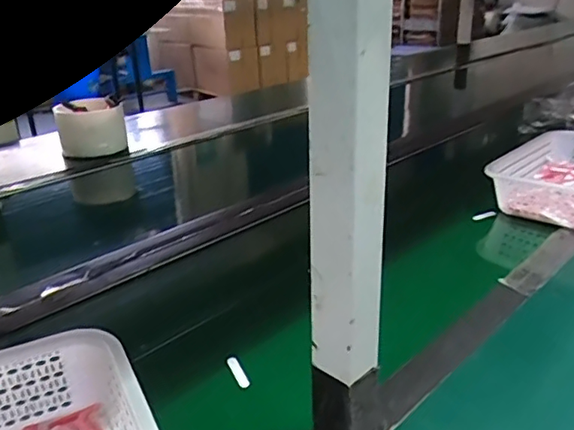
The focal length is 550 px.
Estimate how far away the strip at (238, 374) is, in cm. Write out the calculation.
Edges: (229, 357), (246, 388)
Physical span ≈ 3.9 cm
Apparent span = sqrt((246 - 229)^2 + (388 - 357)^2) = 35 px
Distance = focal length * physical span / apparent span = 550 * 3.9 / 35 = 61.3 cm
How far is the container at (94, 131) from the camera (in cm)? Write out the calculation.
Edges: (56, 128), (126, 128)
Physical span ≈ 17.3 cm
Apparent span = 126 - 56 = 70 px
Distance = focal length * physical span / apparent span = 550 * 17.3 / 70 = 135.9 cm
